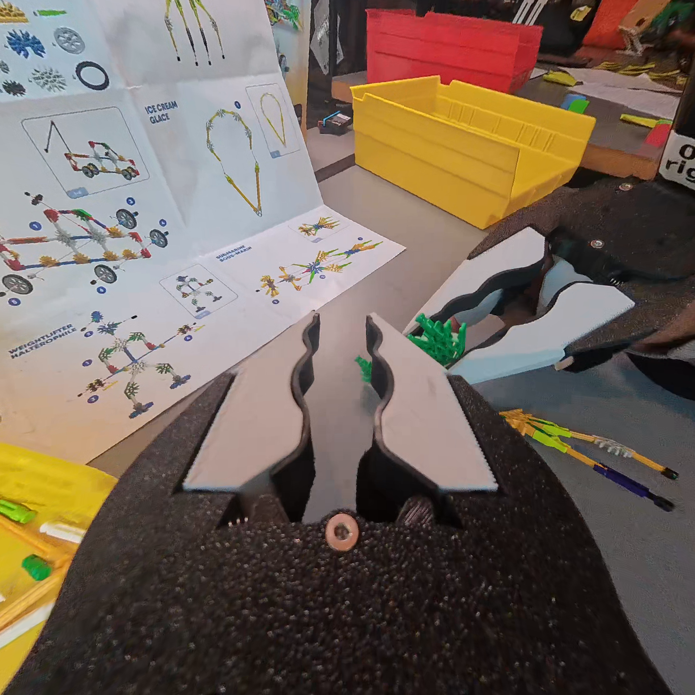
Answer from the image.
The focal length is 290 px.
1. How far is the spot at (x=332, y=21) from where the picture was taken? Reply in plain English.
The camera depth at the spot at (x=332, y=21) is 167 cm.
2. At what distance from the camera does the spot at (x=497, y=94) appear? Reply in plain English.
Relative to the camera, the spot at (x=497, y=94) sits at a depth of 47 cm.
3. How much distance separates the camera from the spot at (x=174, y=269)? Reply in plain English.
The estimated depth of the spot at (x=174, y=269) from the camera is 31 cm.
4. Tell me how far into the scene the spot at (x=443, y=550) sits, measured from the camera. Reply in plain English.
From the viewpoint of this photo, the spot at (x=443, y=550) is 5 cm away.
